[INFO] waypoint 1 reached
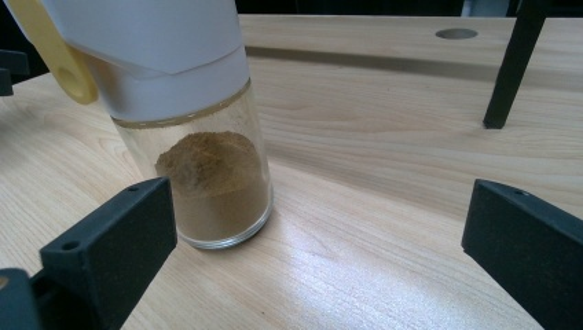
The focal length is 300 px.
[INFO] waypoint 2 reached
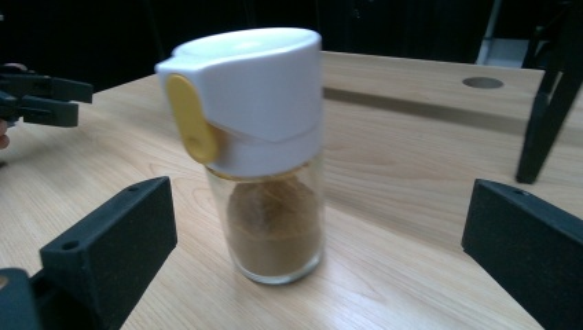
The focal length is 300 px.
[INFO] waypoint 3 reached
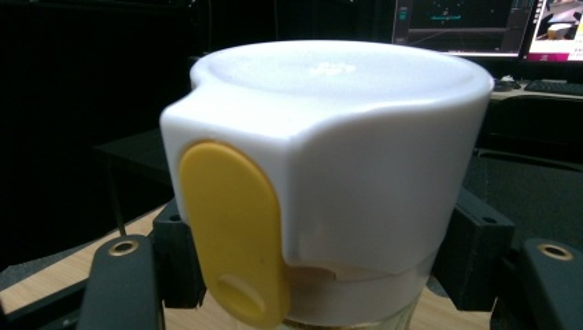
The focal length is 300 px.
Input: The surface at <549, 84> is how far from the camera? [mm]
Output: The surface at <549, 84> sits about 1464 millimetres away.
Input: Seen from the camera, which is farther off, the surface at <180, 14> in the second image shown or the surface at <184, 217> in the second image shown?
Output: The surface at <180, 14> in the second image shown, by depth.
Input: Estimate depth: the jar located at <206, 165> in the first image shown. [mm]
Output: The depth is 115 millimetres.
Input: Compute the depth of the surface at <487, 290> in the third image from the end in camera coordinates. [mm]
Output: The depth is 123 millimetres.
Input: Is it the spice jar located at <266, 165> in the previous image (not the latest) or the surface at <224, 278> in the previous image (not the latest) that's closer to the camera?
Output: That would be the spice jar located at <266, 165> in the previous image (not the latest).
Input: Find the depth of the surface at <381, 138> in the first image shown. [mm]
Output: It's 219 millimetres away.
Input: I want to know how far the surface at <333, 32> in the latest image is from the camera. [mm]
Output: The depth is 1978 millimetres.
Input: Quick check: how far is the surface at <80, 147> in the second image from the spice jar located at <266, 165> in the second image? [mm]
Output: It's about 299 millimetres.
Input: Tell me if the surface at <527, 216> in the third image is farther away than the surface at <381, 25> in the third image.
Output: no
